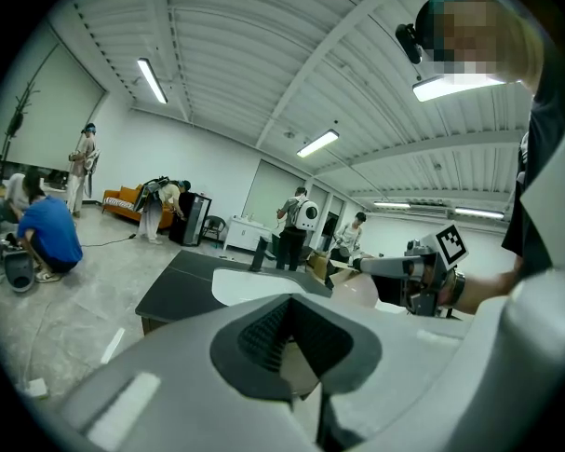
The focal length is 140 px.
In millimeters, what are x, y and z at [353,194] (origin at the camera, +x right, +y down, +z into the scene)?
(2429, -1091, 4437)

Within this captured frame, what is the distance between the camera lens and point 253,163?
3572 millimetres

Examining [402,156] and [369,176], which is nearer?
[402,156]

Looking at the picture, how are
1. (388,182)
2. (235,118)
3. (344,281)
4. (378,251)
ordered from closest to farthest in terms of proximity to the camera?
(344,281) → (235,118) → (388,182) → (378,251)

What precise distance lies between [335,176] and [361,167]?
1050 millimetres

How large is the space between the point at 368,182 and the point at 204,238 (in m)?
4.302

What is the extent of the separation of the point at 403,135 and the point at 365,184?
2.265 metres

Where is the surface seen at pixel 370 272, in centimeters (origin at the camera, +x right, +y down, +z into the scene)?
(13.4, 7.2, 18.7)

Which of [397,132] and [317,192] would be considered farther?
[317,192]

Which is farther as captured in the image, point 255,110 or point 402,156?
point 255,110

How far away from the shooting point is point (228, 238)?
311.7 centimetres

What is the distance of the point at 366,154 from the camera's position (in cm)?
237.1

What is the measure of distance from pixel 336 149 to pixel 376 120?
1.152 meters

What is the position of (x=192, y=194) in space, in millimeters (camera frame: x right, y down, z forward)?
(-1725, -597, 2400)

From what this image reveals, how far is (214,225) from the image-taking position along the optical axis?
3.289 m

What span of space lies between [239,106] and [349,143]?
221.5 cm

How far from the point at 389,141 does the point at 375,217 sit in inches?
143.56

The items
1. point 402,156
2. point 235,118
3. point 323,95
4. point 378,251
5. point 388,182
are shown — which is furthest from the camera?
point 378,251

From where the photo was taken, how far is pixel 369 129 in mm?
1727

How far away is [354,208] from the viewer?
4.840 m

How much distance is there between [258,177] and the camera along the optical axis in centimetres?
370.0

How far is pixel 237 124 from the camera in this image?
2739 mm

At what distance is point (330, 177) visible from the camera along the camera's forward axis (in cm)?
403.6
